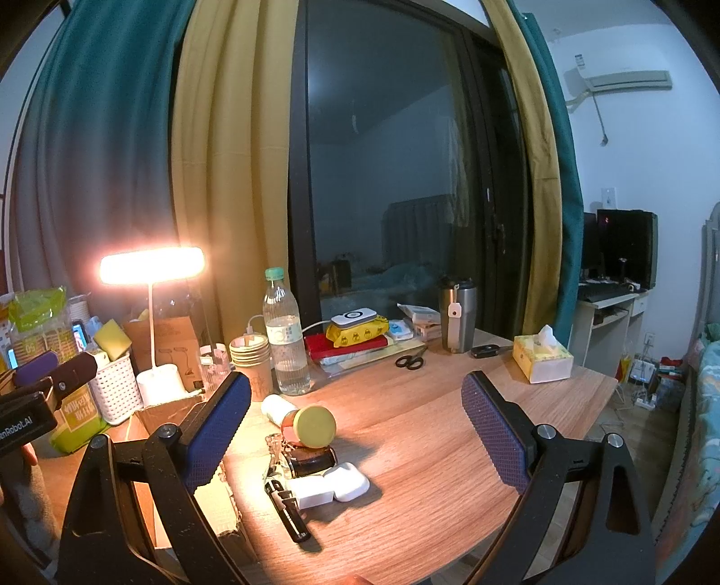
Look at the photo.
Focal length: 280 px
How far is it from the spot at (132,240) over to the yellow lid at (310,422)? (in mm) No need to be exact. Say it as you would aloud. Answer: Five hundred thirty-six millimetres
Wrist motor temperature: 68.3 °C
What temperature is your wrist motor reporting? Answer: My wrist motor is reporting 68.3 °C.
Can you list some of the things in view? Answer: Lamp, water bottle, paper cups, scissors, tissue box, curtains, air conditioner
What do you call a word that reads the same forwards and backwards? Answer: A word that reads the same both ways is called a palindrome.
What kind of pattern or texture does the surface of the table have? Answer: Light brown wood grain
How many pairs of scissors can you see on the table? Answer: There is one pair of scissors on the table.
